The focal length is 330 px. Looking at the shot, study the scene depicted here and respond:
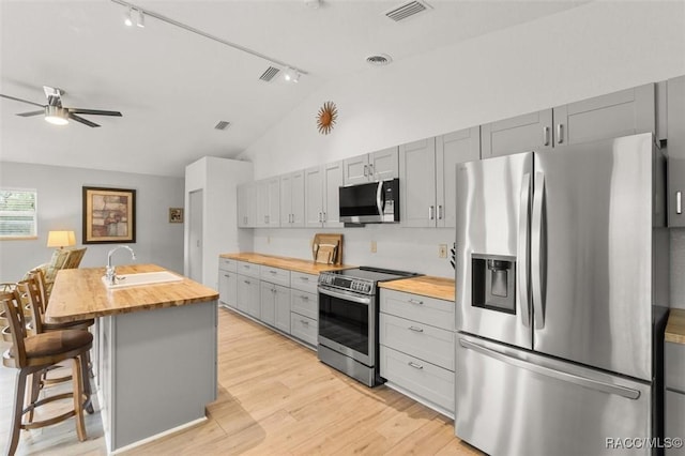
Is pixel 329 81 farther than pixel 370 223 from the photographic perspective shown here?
Yes

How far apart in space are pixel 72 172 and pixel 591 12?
7.88m

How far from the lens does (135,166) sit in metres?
6.64

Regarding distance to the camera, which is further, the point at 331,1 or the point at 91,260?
the point at 91,260

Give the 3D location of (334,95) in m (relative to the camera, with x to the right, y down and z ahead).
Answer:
(-0.11, -1.78, 4.49)

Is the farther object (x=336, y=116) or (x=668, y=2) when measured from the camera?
(x=336, y=116)

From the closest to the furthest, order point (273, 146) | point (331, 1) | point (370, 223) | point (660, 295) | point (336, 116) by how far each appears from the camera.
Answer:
point (660, 295)
point (331, 1)
point (370, 223)
point (336, 116)
point (273, 146)

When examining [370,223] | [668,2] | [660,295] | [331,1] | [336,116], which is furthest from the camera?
[336,116]

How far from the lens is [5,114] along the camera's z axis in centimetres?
453

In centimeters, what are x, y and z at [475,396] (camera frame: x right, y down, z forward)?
(82, 104, 205)

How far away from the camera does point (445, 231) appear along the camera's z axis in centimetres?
311

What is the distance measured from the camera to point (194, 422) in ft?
7.66

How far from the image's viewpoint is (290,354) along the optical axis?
11.9ft

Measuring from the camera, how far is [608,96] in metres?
2.05

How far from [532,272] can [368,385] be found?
1.77m

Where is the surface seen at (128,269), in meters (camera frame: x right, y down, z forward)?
(-2.40, 0.46, 3.75)

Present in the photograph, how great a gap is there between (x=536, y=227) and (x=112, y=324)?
250cm

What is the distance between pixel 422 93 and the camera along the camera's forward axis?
3.41m

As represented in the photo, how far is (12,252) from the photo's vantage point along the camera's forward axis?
18.8 ft

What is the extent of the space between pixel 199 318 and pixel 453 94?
291 cm

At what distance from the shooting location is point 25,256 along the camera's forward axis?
584 cm

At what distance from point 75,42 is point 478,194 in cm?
413

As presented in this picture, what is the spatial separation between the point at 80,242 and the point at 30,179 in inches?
52.6
